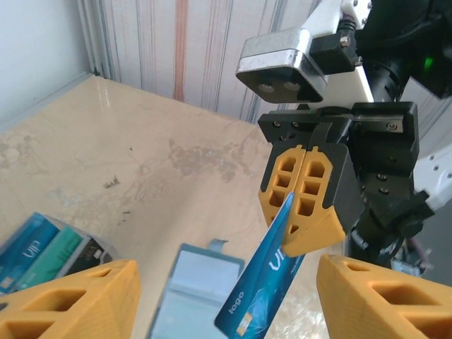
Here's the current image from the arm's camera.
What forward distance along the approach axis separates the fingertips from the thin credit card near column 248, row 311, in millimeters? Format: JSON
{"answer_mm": 32}
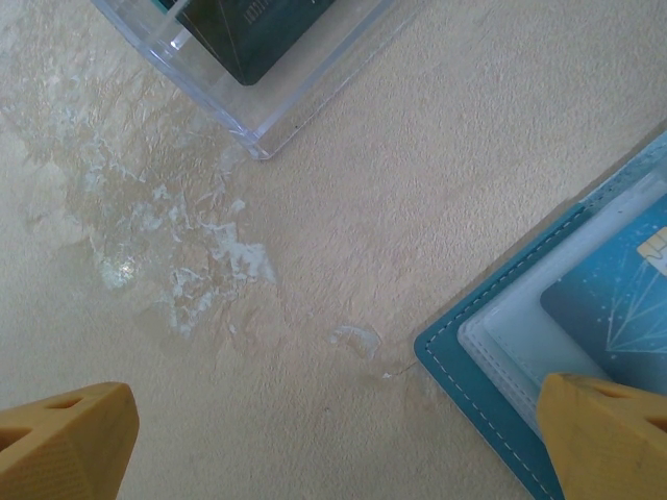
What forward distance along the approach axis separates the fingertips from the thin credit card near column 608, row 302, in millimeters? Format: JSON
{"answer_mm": 8}
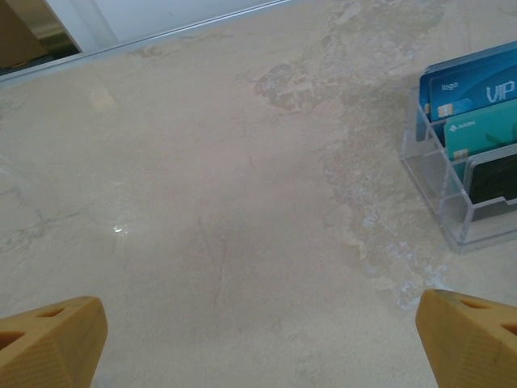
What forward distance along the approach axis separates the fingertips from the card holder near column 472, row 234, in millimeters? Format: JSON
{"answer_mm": 133}
